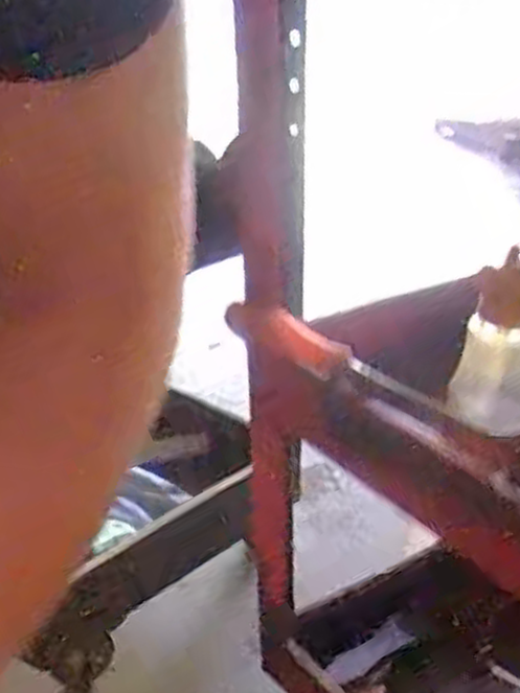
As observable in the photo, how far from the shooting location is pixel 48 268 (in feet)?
1.267

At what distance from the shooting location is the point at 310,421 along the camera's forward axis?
1.877ft

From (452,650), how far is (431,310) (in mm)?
328

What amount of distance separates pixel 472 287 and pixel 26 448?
11.57 inches

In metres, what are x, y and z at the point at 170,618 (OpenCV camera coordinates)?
(-0.096, 0.290, 0.868)

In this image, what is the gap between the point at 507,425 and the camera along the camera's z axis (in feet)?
1.690

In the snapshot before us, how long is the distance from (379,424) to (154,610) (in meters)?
0.475

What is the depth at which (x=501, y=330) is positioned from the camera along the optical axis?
51.0 centimetres

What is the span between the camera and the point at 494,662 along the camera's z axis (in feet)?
2.255

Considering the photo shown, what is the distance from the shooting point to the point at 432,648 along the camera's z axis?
72.8cm

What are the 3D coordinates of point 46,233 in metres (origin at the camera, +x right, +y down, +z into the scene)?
(-0.092, -0.047, 0.383)

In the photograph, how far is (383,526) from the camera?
1.004 m

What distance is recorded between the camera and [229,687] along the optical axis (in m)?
0.803

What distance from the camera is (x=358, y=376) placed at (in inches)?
20.77

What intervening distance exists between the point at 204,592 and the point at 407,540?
26.4cm

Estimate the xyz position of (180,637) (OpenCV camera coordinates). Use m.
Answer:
(-0.084, 0.306, 0.855)

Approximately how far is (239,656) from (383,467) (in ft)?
1.285

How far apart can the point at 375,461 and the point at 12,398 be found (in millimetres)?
225
